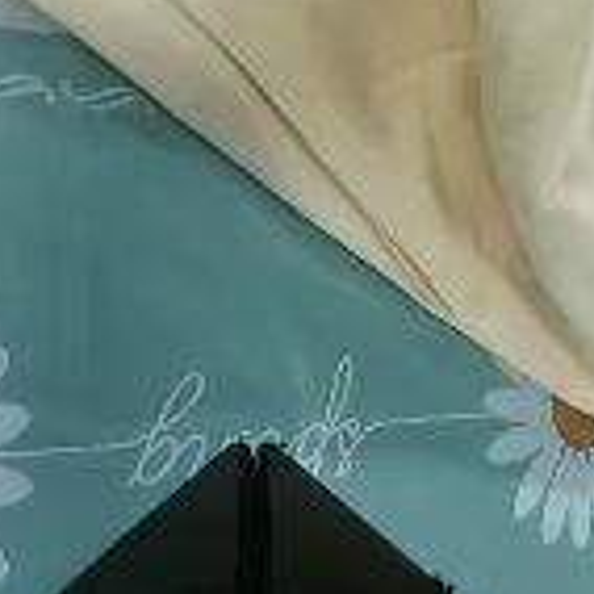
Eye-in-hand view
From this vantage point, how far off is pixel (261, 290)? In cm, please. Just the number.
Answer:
35.9
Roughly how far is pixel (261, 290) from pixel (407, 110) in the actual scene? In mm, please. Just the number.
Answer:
99
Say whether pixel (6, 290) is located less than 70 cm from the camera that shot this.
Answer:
Yes.
